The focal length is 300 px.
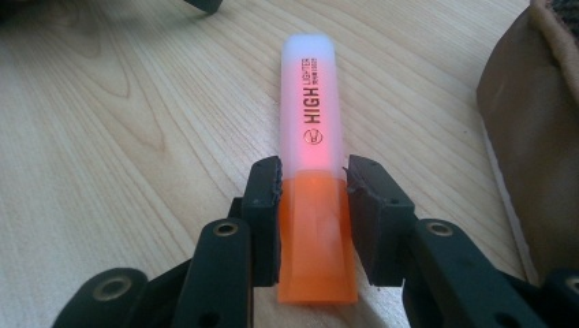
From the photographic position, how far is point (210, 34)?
6.62 inches

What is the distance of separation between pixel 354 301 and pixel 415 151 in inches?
2.92

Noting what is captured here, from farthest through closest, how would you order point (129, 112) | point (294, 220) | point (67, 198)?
point (129, 112), point (67, 198), point (294, 220)

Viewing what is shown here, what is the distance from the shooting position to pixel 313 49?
0.405 feet

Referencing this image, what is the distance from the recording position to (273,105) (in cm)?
13.9

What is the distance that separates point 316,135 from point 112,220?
0.271ft

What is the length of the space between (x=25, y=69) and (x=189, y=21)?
0.090 m

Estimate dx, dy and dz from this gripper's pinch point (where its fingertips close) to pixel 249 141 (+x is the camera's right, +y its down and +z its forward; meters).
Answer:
(-0.026, -0.016, 0.016)

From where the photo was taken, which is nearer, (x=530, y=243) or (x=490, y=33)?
(x=530, y=243)

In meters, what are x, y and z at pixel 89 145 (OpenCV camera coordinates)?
(-0.088, -0.008, 0.130)

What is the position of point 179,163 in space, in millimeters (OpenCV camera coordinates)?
(-46, 0, 124)

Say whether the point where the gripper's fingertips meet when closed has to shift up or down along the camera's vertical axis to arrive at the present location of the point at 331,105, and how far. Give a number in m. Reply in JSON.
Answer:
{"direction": "up", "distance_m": 0.026}

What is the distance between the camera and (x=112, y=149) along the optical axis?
0.421ft

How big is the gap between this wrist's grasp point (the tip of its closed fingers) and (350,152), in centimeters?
2.4

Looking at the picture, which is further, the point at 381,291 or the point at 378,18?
the point at 378,18

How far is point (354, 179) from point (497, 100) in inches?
3.18

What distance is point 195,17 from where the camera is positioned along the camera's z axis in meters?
0.177

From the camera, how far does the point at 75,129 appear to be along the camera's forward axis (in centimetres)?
13.5

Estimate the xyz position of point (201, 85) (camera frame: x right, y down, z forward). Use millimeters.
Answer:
(-44, -39, 147)

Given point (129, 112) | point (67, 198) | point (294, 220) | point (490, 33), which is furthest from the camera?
point (490, 33)

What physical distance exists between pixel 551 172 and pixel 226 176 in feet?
0.367

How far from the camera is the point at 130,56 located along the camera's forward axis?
0.160 metres

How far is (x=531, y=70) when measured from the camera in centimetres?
10.6

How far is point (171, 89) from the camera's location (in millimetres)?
146

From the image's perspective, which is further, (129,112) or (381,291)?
(129,112)

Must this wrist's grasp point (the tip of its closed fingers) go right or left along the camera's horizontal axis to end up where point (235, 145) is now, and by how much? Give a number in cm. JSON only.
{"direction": "left", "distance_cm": 3.2}

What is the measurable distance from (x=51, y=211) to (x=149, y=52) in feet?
0.307
